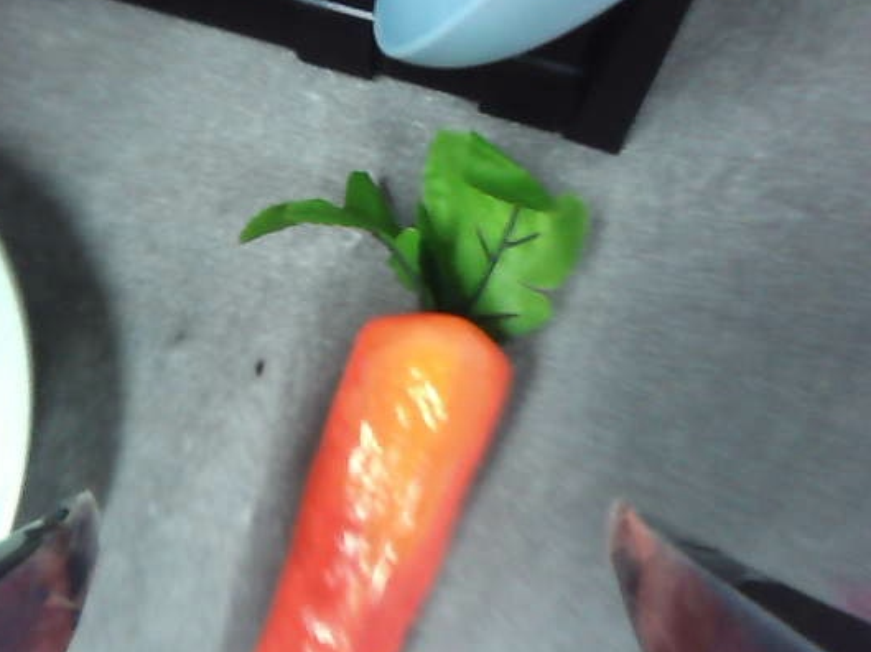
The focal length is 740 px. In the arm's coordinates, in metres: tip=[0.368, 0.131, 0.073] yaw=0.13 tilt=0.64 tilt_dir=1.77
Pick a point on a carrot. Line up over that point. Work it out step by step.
Carrot: pixel (387, 481)
Where the gripper would land: (363, 530)
Gap right in the picture ≈ 0.005 m
Gap up in the picture ≈ 0.010 m
Picture right, in the arm's axes = (cos(yaw), sin(yaw)) = (cos(0.13), sin(0.13)) = (0.992, 0.130)
Picture up, in the arm's axes = (-sin(yaw), cos(yaw)) = (-0.130, 0.992)
Move = gap right × picture right + gap up × picture up = 0.005 × (0.992, 0.130) + 0.010 × (-0.130, 0.992) = (0.004, 0.011) m
Target = tip + move = (0.368, 0.131) + (0.004, 0.011) = (0.372, 0.142) m
Distance to move = √(0.004² + 0.011²) = 0.012 m
Lined up to begin with (within 0.02 m)? 0.012 < 0.02, so yes
